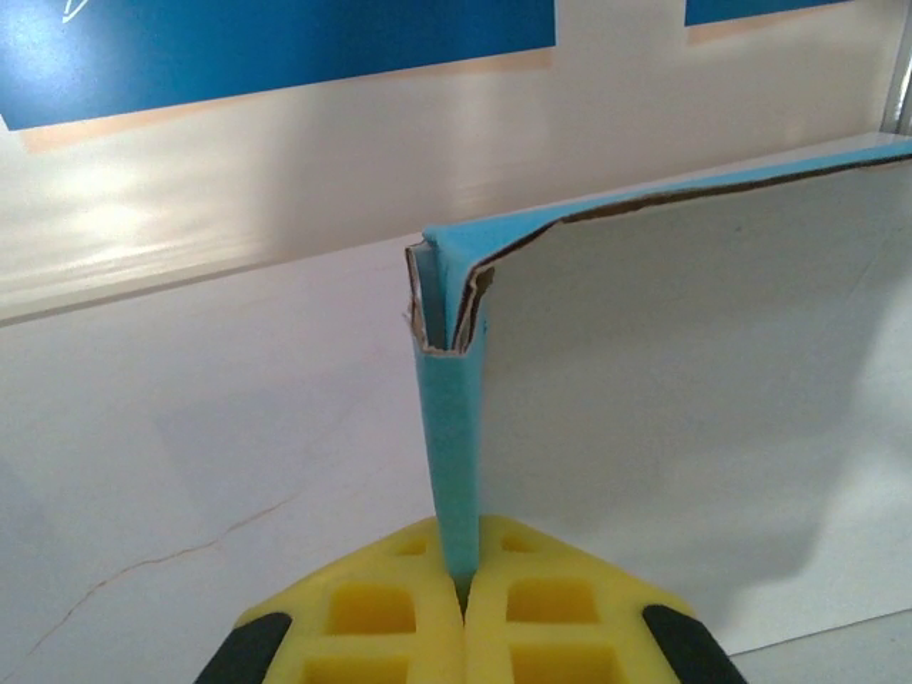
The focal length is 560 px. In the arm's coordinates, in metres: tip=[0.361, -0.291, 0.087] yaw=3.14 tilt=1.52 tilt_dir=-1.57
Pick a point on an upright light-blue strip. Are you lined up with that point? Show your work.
Upright light-blue strip: pixel (446, 428)
Where the gripper would land if lowered straight down: (466, 549)
Error right in the picture ≈ 0.002 m
Error up in the picture ≈ -0.016 m (as if seen from straight overhead; perspective puts the point's pixel above the landing spot)
Picture right, in the arm's axes = (cos(yaw), sin(yaw)) = (cos(3.14), sin(3.14)) = (-1.000, 0.002)
Picture up, in the arm's axes = (-sin(yaw), cos(yaw)) = (-0.002, -1.000)
Move = error right × picture right + error up × picture up = 0.002 × (-1.000, 0.002) + (-0.016) × (-0.002, -1.000) = (-0.002, 0.016) m
Goal = tip + move = (0.361, -0.291) + (-0.002, 0.016) = (0.359, -0.275) m
Distance to move = √((-0.002)² + 0.016²) = 0.016 m
Lined up (within 0.02 m)? 0.016 < 0.02, so yes
